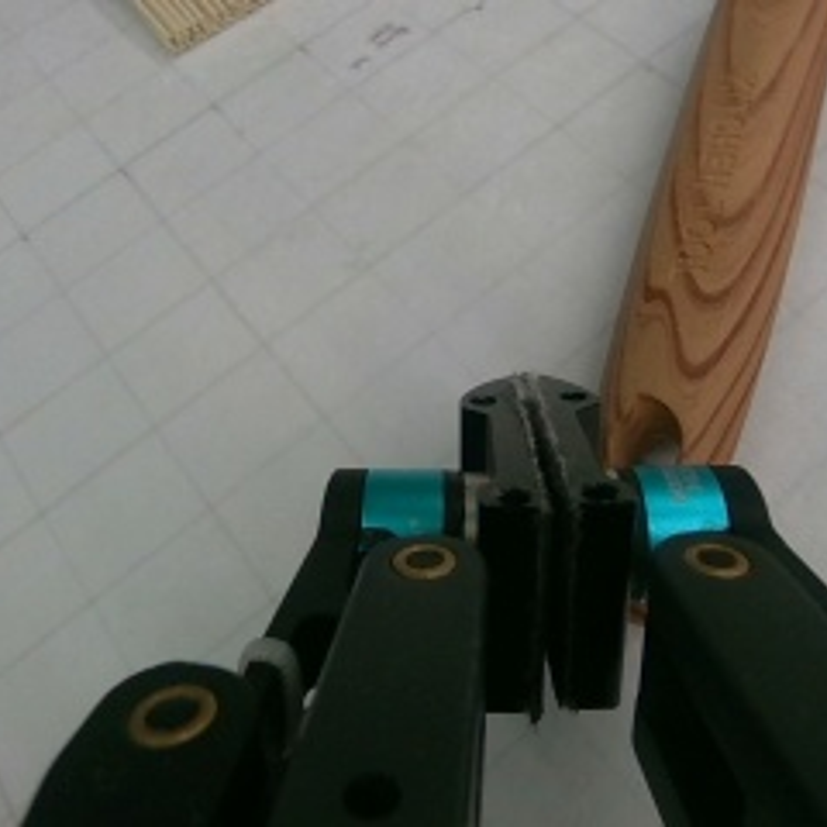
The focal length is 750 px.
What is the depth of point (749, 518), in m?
0.07
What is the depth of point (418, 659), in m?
0.06
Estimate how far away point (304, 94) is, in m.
0.16
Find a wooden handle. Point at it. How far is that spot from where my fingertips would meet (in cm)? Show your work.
Where the fingertips would meet: at (505, 455), depth: about 11.2 cm
Wooden handle: at (694, 318), depth: about 11.5 cm
Ahead = object depth - fingertip depth = 11.5 - 11.2 = 0.3 cm
Right of the fingertips: about 2.9 cm
Down from the fingertips: about -2.1 cm
Total distance = sqrt(ahead^2 + right^2 + down^2) = sqrt(0.3^2 + 2.9^2 + (-2.1)^2) = 3.6 cm
